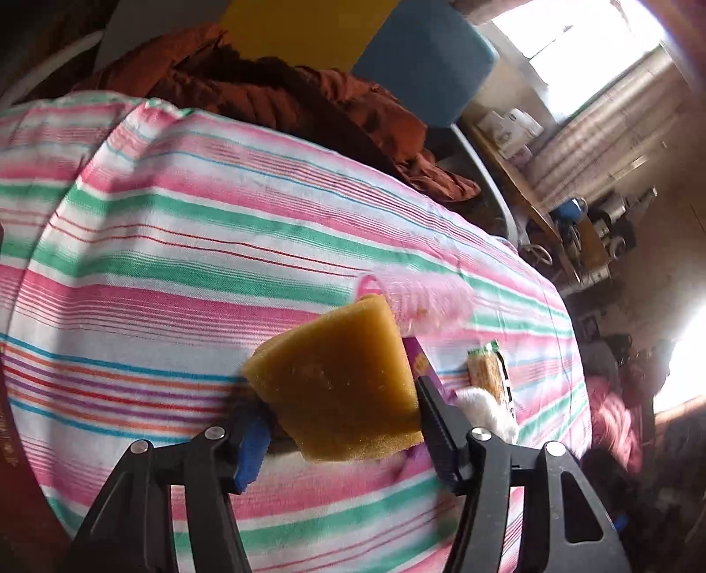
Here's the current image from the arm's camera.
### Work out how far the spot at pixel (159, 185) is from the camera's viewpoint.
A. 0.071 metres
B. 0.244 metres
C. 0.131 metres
C. 0.131 metres

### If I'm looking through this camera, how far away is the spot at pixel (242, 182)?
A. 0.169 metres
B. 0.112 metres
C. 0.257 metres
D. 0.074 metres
A. 0.169 metres

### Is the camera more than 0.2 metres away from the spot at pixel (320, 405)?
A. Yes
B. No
B. No

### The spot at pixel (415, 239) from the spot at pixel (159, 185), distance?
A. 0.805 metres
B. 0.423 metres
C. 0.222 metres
C. 0.222 metres

